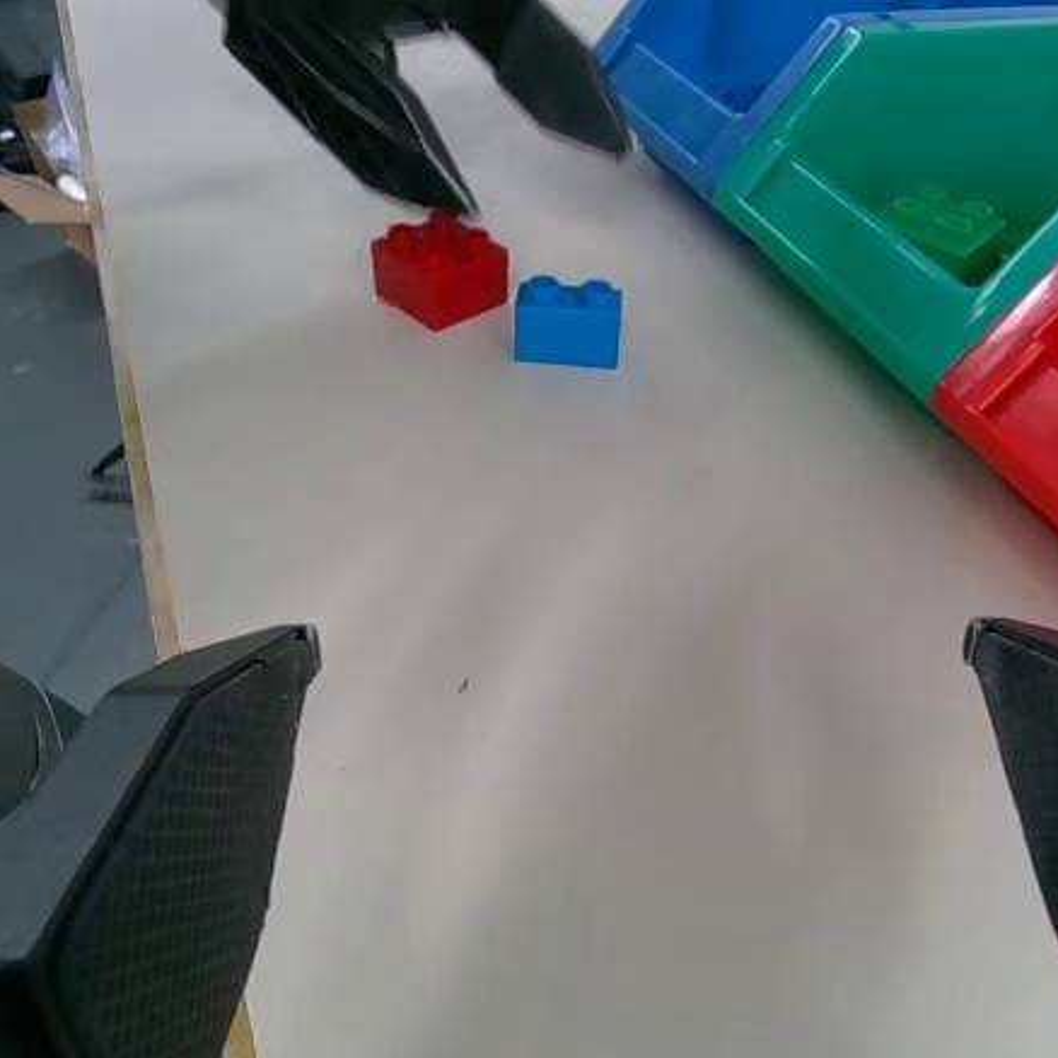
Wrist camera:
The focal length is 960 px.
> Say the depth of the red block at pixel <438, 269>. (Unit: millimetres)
293 millimeters
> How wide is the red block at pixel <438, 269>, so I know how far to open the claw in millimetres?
45 millimeters
